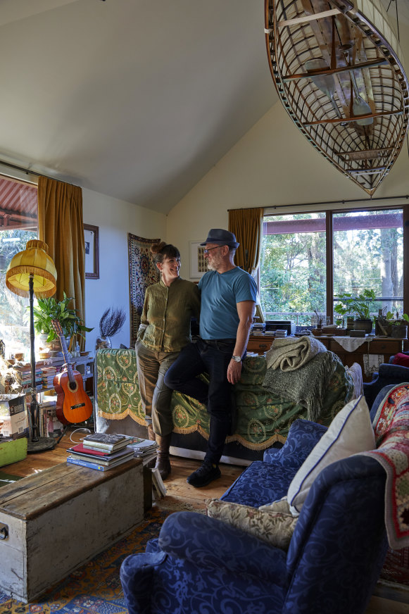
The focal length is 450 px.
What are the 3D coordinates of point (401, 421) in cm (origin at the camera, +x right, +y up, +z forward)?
(64, -37, 145)

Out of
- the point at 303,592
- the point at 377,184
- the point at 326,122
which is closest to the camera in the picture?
the point at 303,592

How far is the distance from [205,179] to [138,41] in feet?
10.9

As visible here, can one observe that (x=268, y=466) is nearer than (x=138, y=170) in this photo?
Yes

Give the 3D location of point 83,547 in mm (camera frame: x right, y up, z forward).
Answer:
(-535, -1063, 1984)

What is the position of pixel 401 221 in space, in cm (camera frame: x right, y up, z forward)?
(283, 123, 644)

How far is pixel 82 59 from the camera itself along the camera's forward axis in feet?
13.5

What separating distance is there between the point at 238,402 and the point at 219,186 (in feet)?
16.9

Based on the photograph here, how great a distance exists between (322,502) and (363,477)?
12 centimetres

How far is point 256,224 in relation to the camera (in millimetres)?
7055

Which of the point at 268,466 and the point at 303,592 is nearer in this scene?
the point at 303,592

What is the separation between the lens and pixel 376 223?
6.59 m

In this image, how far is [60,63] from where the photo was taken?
401 centimetres

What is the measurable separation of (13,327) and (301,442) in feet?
12.0

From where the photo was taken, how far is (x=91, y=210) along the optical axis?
5871mm

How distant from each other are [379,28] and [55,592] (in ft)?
10.5

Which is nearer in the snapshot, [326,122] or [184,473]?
[184,473]

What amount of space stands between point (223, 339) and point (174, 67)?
11.6ft

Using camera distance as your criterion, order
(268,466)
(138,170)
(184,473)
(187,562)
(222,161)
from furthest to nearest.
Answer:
(222,161) → (138,170) → (184,473) → (268,466) → (187,562)

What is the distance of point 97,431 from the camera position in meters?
3.69

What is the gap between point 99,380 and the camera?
3.62 meters

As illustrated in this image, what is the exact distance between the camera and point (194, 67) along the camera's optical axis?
5.14 m

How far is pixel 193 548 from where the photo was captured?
4.10ft
